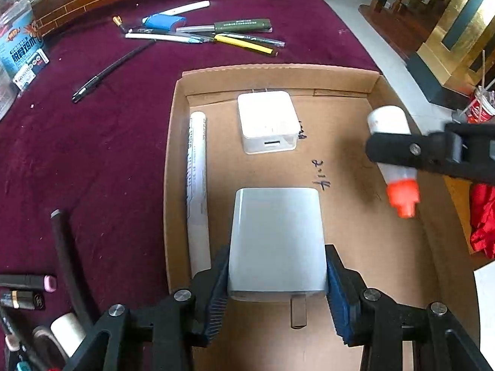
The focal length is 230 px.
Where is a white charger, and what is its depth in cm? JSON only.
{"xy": [277, 239], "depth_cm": 10.3}
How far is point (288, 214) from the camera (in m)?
0.109
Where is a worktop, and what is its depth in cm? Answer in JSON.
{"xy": [100, 153], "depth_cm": 17.5}
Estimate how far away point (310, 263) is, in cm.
9.9
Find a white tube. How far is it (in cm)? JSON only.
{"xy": [196, 183], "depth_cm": 16.2}
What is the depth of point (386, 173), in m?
0.132
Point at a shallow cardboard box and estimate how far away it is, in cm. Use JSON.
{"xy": [363, 72], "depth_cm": 20.8}
